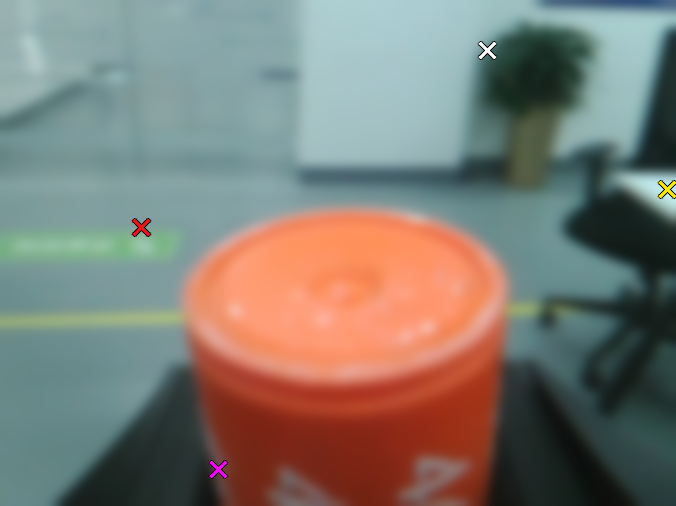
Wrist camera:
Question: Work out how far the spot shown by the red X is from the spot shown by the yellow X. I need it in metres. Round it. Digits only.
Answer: 2.2

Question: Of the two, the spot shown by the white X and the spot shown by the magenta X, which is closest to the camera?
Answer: spot shown by the magenta X

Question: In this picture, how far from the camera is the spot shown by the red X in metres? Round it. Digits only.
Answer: 2.7

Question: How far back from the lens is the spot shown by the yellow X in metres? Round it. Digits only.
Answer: 1.3

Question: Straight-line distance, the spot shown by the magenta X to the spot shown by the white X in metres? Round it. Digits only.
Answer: 3.3

